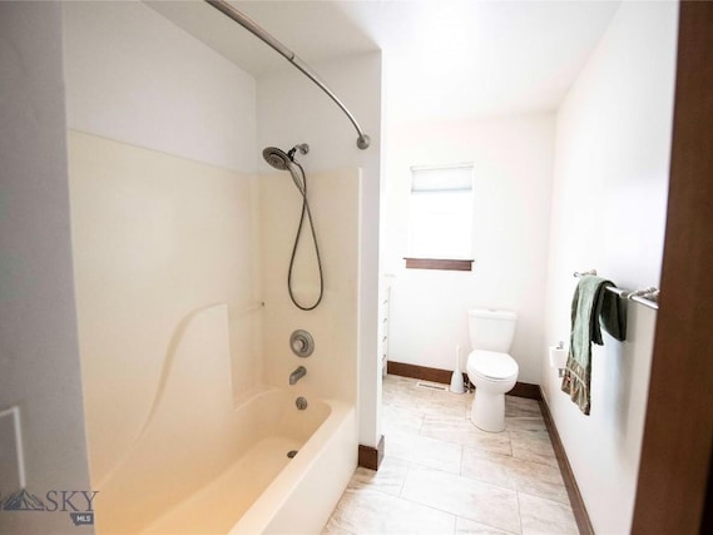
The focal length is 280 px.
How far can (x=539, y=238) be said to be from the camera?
7.81 feet

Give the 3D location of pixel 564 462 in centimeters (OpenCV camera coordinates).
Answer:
(121, 114, 170)

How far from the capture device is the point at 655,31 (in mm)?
963

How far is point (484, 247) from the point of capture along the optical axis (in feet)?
8.27

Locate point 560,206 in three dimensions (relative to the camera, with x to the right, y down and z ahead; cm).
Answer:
(144, -44, 206)

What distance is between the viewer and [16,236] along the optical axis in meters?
0.38

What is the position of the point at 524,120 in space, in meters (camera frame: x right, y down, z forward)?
(1.35, -1.19, 2.33)

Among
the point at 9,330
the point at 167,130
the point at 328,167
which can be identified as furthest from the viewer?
the point at 328,167

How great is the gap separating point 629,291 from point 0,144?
164cm

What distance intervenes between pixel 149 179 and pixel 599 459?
2308 mm

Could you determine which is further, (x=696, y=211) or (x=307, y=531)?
(x=307, y=531)

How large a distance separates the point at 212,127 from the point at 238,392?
5.18ft

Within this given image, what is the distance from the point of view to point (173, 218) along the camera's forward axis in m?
1.33

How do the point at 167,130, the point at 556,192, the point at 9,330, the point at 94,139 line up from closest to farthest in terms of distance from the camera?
the point at 9,330 < the point at 94,139 < the point at 167,130 < the point at 556,192

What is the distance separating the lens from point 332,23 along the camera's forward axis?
134 cm

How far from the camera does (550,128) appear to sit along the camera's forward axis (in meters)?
2.29

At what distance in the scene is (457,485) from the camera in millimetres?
1623

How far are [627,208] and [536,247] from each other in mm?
1356

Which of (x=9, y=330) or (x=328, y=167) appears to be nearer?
(x=9, y=330)

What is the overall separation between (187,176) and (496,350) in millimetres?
2531

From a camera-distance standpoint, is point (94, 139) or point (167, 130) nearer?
point (94, 139)

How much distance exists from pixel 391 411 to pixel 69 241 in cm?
236

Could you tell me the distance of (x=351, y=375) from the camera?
1.68 m
